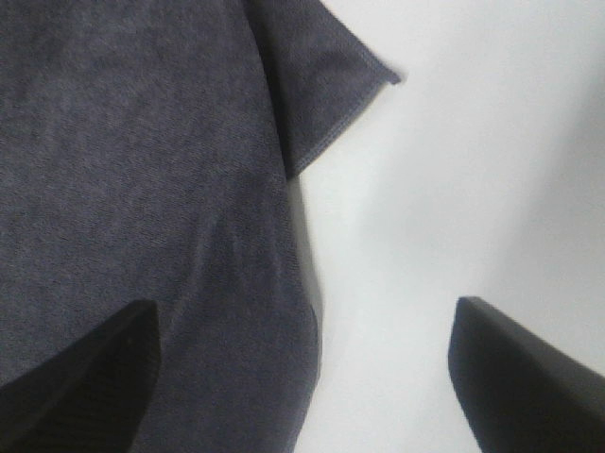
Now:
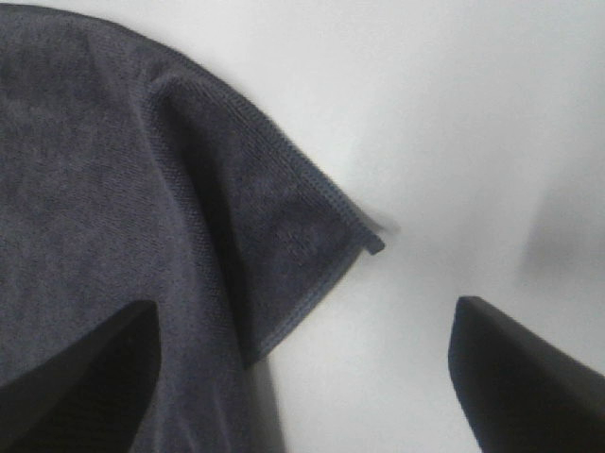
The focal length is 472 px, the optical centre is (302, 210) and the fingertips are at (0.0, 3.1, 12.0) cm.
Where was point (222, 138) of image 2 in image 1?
[277, 4]
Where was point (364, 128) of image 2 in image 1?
out of view
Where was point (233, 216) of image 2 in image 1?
[284, 65]
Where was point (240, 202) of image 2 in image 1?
[290, 53]
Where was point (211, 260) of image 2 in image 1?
[266, 94]
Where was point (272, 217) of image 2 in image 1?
[315, 64]
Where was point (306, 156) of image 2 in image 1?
[342, 20]
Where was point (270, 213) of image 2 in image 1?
[314, 61]
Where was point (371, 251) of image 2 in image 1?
[392, 83]
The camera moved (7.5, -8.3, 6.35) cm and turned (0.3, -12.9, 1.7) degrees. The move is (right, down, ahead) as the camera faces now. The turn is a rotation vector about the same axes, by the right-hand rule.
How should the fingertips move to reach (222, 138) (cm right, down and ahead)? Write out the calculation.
In image 1: (277, 4)
Lens distortion: small
Corrected for the turn = (277, 4) rotated by (-0.3, 12.9, -1.7) degrees = (378, 4)
Parallax in x = 378 - 222 = 156 px
Pixels from centre = 378 - 302 = 76 px
Depth = (focal length * move right - pixels from centre * move ahead) / parallax = (472 * 7.5 - 76 * 6.35) / 156 = (3540 - 482.6) / 156 = 3057.4 / 156 = 19.6 cm
Right of the camera = (x - centre x) * depth / focal length = (222 - 302) * 19.6 / 472 = -3.3 cm
Down from the camera = (y - centre y) * depth / focal length = (138 - 210) * 19.6 / 472 = -3.0 cm
Offset = (right, down, depth) - fingertips = (-3.3, -3.0, 19.6) - (0.0, 3.1, 12.0) = (-3.3, -6.1, 7.6) cm
Would closing now pinch that exact spot? no
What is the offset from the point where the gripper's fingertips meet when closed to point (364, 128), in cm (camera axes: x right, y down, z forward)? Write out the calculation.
In image 1: out of view, so can't triangulate
Estimated depth ~ 17.6 cm
Right of the camera = (x - centre x) * depth / focal length = (364 - 302) * 17.6 / 472 = 2.3 cm
Down from the camera = (y - centre y) * depth / focal length = (128 - 210) * 17.6 / 472 = -3.1 cm
Offset = (right, down, depth) - fingertips = (2.3, -3.1, 17.6) - (0.0, 3.1, 12.0) = (2.3, -6.2, 5.6) cm
Would closing now pinch that exact spot? no
